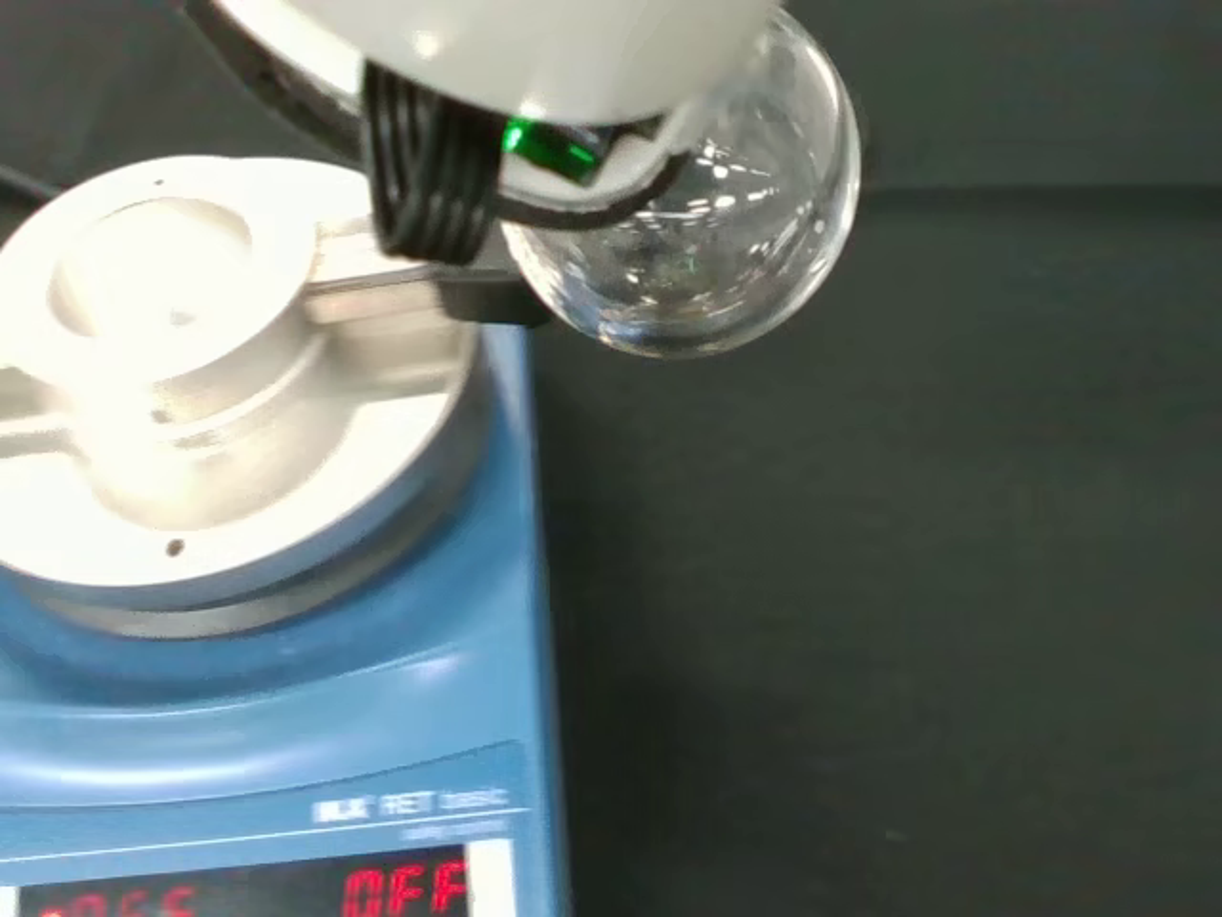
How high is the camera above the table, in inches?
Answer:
12.1 in
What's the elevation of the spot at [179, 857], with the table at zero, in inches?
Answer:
2.2 in
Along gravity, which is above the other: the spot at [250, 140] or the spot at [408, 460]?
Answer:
The spot at [408, 460]
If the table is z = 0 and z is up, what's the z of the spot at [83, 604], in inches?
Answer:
3.0 in
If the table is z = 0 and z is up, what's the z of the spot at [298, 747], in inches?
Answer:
2.3 in
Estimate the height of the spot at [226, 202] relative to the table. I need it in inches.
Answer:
4.6 in
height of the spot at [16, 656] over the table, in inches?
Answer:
2.2 in
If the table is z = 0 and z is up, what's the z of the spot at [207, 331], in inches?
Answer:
4.5 in
